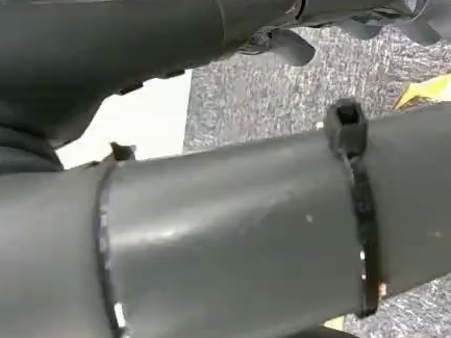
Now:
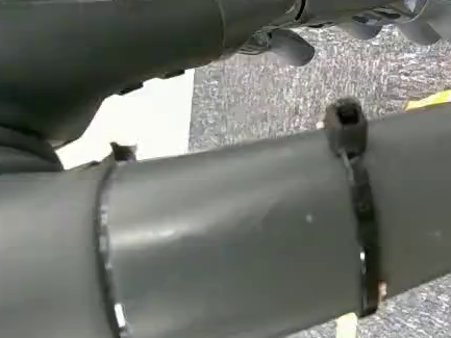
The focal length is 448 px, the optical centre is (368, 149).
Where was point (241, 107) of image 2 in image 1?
[241, 82]
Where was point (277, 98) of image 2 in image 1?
[278, 74]
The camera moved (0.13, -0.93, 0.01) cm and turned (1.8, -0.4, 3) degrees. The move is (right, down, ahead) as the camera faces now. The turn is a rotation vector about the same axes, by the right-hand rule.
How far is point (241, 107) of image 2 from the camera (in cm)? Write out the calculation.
In image 1: (241, 82)
Lens distortion: small
Without the rotation = (241, 82) rotated by (-1.8, 0.4, -3) degrees = (242, 103)
Parallax in y = 103 - 107 = -4 px, too small to triangulate
Depth by eye ~ 96.0 cm
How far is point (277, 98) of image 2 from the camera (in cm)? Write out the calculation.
In image 1: (278, 74)
Lens distortion: small
Without the rotation = (278, 74) rotated by (-1.8, 0.4, -3) degrees = (278, 93)
Parallax in y = 93 - 98 = -5 px, too small to triangulate
Depth by eye ~ 88.5 cm
